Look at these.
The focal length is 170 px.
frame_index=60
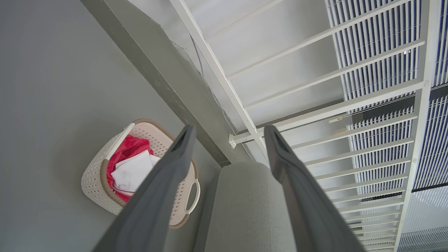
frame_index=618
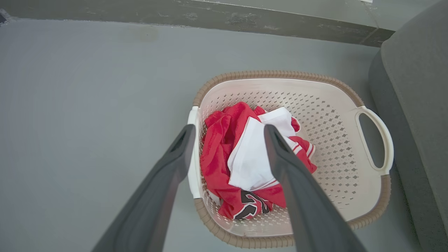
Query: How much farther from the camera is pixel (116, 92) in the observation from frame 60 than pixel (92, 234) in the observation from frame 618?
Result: 11 inches
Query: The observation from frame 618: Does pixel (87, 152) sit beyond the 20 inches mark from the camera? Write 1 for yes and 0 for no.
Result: 0
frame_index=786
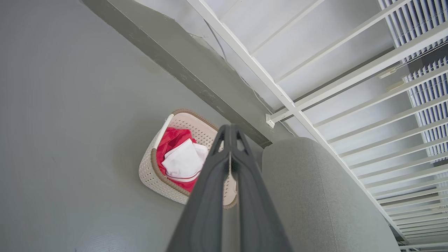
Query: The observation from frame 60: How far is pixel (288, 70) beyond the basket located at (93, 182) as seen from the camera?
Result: roughly 26 inches
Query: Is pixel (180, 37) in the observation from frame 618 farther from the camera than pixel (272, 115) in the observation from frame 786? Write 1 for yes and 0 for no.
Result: 0
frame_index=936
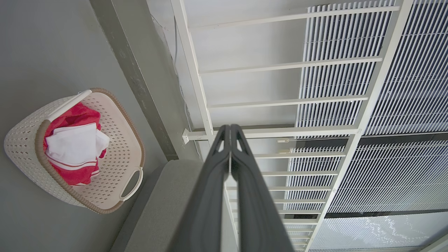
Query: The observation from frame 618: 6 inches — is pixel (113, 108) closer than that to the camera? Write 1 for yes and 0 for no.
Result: 0
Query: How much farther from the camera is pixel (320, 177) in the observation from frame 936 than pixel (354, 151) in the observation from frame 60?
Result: 7 inches
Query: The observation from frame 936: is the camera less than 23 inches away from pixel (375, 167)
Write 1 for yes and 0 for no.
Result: 0
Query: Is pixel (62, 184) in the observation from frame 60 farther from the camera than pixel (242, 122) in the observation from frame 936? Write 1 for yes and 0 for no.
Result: 0
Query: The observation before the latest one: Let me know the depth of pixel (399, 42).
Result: roughly 27 inches
